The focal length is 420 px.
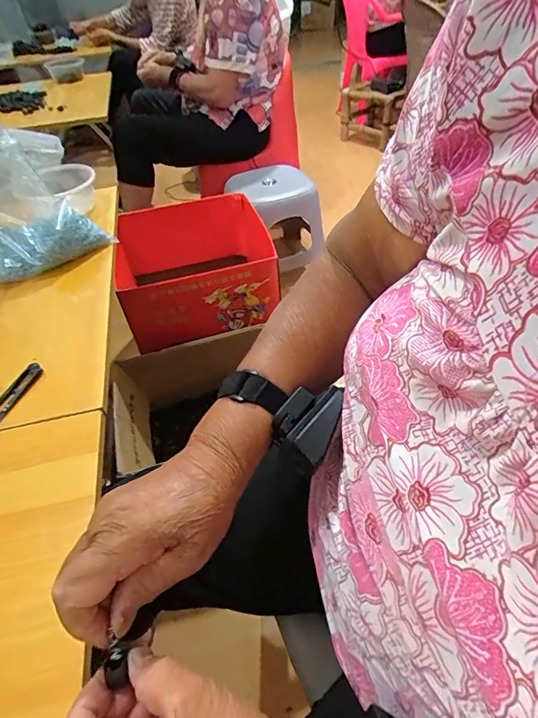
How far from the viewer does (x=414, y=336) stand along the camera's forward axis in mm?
209

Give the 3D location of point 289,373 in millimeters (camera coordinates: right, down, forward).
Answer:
(16, 11, 322)

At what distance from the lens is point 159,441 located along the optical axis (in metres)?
1.009

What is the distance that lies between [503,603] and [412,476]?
0.057 metres

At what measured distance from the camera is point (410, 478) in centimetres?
19.5

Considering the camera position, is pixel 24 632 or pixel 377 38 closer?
pixel 24 632

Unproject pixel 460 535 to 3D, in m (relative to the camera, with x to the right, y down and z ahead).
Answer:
(0.082, 0.075, 0.178)

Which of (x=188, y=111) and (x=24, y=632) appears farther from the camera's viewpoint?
(x=188, y=111)

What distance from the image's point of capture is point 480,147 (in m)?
0.182

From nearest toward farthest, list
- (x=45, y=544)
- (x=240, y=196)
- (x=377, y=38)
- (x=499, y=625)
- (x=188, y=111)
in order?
(x=499, y=625), (x=45, y=544), (x=240, y=196), (x=188, y=111), (x=377, y=38)

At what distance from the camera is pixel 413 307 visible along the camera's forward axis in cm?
21.7

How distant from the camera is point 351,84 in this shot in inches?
88.11

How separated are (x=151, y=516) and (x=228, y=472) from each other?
57 mm

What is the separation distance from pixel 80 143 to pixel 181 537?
227.5cm

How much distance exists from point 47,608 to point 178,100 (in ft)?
5.413

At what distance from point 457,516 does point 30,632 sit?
0.329 meters

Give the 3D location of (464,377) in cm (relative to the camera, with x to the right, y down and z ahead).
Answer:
(8.4, 0.8, 18.0)

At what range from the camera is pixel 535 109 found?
15.8 centimetres

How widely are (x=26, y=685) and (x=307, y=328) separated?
1.072ft

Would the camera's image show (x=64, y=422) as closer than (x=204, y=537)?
No

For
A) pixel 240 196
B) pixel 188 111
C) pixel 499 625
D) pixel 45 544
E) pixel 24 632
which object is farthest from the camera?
pixel 188 111

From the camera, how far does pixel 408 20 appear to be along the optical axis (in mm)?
1490

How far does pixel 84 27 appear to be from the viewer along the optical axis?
77.14 inches
